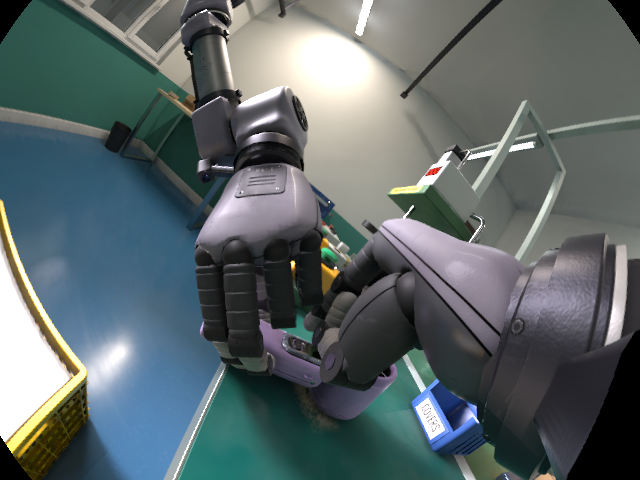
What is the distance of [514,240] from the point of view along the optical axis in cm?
216.8

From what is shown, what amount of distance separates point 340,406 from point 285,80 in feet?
9.00

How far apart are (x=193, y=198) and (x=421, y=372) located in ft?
8.52

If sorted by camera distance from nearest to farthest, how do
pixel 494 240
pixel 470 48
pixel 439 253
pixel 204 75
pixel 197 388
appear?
pixel 439 253, pixel 204 75, pixel 197 388, pixel 470 48, pixel 494 240

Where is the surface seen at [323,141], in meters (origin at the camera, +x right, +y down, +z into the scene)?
(0.037, -1.031, 2.214)

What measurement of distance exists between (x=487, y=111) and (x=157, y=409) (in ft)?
10.45

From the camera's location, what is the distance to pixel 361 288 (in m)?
0.14

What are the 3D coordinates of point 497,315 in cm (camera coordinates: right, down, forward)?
(4.0, 1.7, 3.8)

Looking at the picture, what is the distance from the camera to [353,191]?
2.31 metres

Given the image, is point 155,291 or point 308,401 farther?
point 155,291

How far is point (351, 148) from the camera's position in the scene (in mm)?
2234

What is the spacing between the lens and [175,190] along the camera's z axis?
212.0 cm

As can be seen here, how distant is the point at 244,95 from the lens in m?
2.09

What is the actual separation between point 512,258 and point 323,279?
0.933 feet

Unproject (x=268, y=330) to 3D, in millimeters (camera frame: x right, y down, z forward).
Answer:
(-41, 72, 167)

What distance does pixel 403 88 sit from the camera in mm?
2108

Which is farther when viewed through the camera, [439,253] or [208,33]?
[208,33]

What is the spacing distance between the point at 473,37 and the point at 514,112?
79.4cm

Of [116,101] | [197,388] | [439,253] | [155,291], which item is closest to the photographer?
[439,253]

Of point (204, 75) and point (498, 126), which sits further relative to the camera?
point (498, 126)

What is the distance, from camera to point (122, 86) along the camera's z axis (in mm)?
1246

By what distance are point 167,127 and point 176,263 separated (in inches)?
78.02

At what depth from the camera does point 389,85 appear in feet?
6.89
